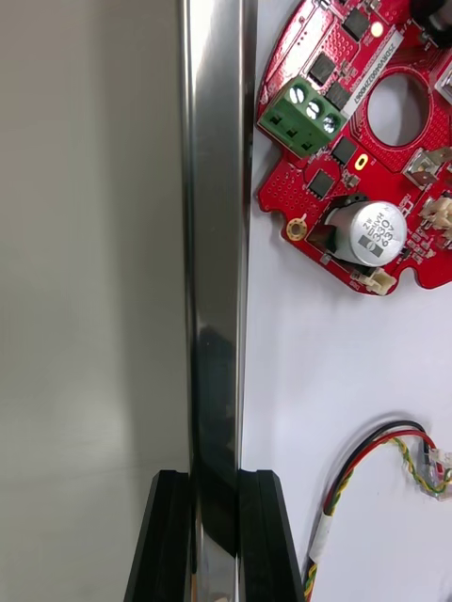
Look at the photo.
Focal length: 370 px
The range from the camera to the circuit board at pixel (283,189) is eleven centimetres.
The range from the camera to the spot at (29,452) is eleven centimetres.
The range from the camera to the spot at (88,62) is nine centimetres.
